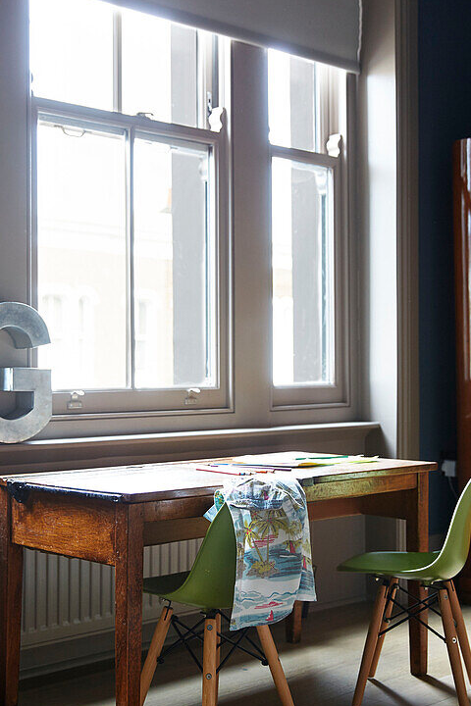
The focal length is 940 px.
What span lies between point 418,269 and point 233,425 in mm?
1263

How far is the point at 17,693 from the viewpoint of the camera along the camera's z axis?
2.82 meters

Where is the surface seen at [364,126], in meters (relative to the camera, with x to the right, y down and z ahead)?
(0.62, -1.09, 4.54)

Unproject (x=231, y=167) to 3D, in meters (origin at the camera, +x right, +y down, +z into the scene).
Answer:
(-0.02, -0.78, 3.96)

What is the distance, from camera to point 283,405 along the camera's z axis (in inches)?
166

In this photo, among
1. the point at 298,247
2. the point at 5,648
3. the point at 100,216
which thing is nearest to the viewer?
the point at 5,648

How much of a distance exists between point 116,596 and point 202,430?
4.69ft

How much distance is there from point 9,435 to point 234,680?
1113 mm

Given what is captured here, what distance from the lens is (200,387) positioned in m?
3.87

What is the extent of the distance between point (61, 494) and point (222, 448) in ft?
4.22

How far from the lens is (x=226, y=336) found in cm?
395

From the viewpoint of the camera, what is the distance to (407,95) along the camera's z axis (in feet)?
14.5

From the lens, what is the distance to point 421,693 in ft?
9.97

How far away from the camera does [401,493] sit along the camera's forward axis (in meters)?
3.38

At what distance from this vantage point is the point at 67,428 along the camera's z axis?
3.37 metres

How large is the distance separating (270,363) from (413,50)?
65.6 inches

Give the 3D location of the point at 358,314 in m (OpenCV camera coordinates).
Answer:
(0.59, -0.19, 4.54)

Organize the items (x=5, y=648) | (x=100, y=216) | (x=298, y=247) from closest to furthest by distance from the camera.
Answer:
(x=5, y=648)
(x=100, y=216)
(x=298, y=247)

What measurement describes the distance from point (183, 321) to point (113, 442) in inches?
29.1

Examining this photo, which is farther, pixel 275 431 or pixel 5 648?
pixel 275 431

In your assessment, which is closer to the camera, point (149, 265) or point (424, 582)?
point (424, 582)

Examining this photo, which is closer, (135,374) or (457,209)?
(135,374)

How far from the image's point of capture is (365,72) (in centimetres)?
451
